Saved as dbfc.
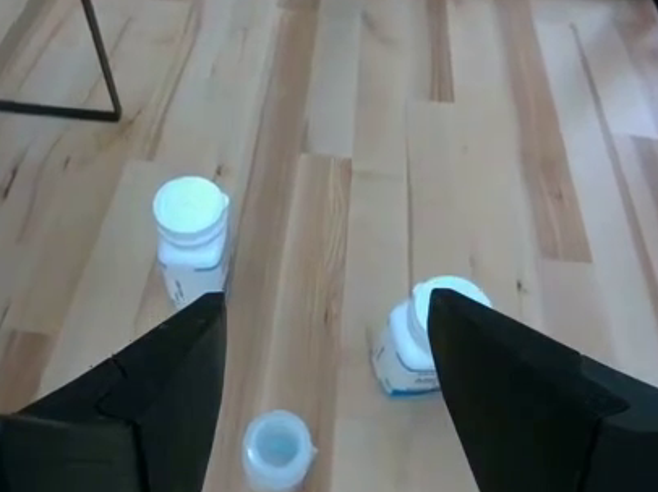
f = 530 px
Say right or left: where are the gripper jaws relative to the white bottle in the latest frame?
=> right
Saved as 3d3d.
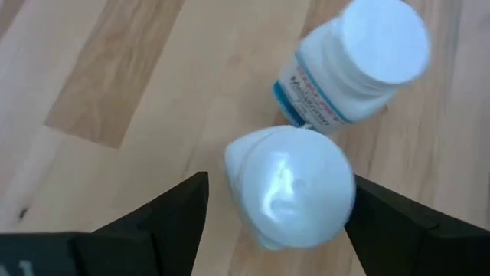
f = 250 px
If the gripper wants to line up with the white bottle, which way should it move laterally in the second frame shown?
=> right
